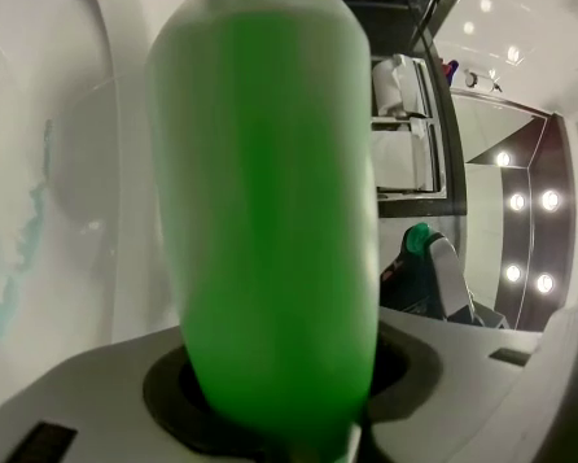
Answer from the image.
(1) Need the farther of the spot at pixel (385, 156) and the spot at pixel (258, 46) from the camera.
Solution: spot at pixel (385, 156)
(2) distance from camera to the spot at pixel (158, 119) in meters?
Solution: 0.047
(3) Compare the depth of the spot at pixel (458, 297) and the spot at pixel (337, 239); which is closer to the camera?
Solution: spot at pixel (337, 239)
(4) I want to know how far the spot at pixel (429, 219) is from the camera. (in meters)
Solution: 0.325
